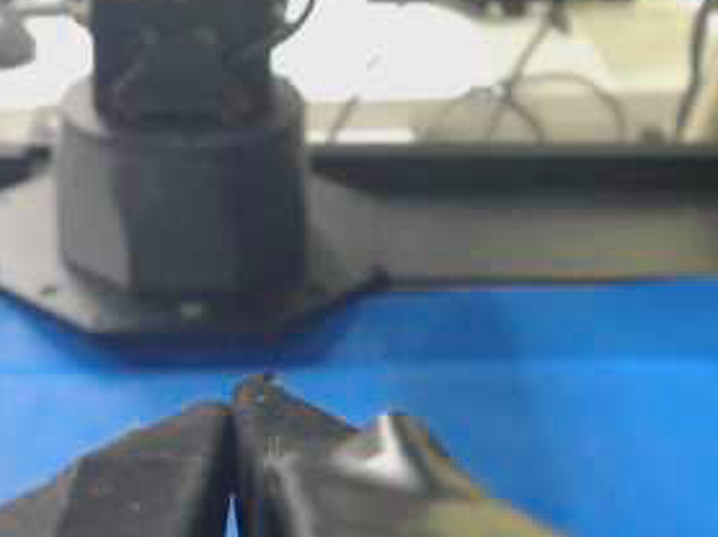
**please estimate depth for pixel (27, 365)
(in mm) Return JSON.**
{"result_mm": 760}

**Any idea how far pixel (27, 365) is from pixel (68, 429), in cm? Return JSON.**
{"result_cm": 6.1}

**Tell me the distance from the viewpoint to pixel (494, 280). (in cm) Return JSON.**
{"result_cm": 86.4}

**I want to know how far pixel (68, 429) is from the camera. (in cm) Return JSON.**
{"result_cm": 71.2}

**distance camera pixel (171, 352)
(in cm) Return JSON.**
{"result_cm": 77.8}

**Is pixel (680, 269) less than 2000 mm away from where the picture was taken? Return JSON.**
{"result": true}

